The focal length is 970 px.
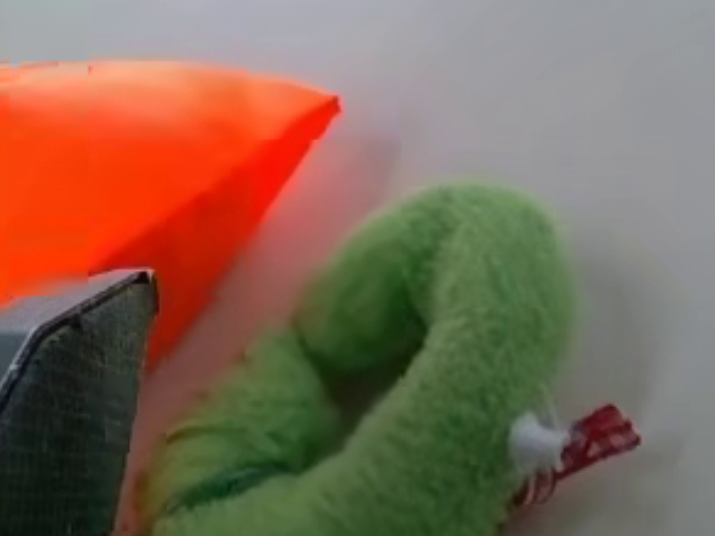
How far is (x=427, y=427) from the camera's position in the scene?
4.97 inches

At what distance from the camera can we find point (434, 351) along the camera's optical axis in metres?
0.133

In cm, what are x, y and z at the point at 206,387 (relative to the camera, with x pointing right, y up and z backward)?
(-2.4, -1.9, -15.7)

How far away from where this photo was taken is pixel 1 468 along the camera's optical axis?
6.7 centimetres

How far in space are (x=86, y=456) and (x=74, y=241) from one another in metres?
0.066

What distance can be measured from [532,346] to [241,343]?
55 millimetres

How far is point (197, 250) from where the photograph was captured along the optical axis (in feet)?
0.522

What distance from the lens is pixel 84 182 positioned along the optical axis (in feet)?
0.492

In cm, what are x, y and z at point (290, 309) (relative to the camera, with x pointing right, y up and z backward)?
(-1.1, -0.7, -16.6)

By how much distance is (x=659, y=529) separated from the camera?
125mm

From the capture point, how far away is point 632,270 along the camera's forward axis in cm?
15.3

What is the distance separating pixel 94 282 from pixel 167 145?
0.066m

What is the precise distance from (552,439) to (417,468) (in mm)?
19

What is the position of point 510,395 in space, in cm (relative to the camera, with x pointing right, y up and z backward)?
(2.1, -1.7, -12.9)

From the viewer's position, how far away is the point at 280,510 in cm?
12.6

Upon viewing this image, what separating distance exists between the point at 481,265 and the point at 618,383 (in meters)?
0.027

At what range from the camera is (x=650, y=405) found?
136mm

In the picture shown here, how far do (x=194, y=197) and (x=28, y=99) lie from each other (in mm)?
34
